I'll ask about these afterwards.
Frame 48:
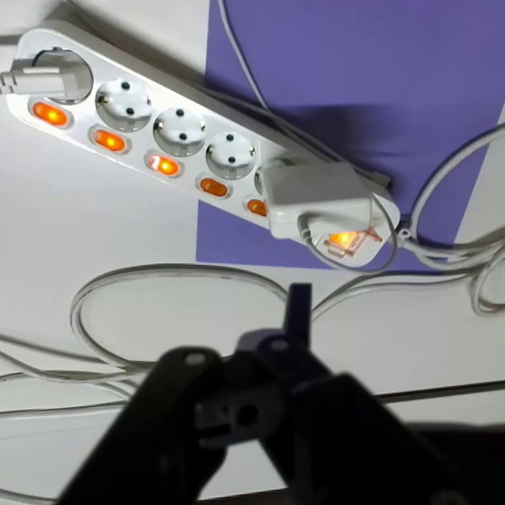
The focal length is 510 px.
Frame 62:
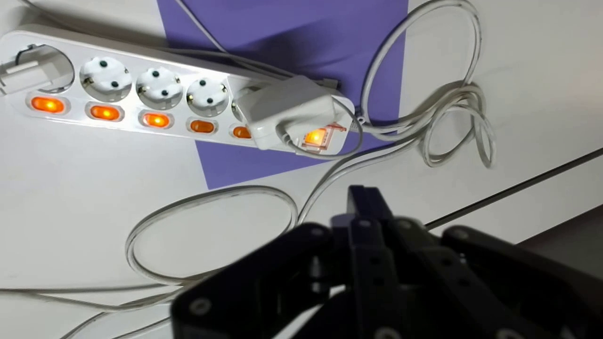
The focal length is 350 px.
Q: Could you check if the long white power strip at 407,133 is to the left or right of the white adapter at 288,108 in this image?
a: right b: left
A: a: right
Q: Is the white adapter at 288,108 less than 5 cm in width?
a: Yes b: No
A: b: No
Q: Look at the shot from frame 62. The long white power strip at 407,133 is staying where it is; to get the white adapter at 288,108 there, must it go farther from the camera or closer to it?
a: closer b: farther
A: b: farther
